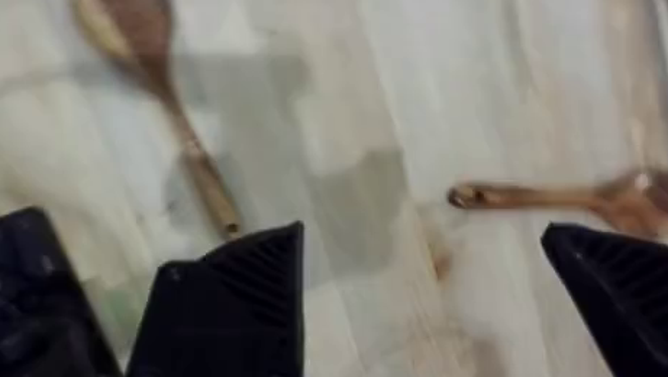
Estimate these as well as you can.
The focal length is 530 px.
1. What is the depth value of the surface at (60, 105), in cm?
38.7 centimeters
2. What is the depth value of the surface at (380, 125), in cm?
46.1 centimeters
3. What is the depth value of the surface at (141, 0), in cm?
39.5 centimeters
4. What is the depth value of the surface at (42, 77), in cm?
38.2 centimeters
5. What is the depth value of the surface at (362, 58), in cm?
45.0 centimeters
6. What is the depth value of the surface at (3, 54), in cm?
37.3 centimeters
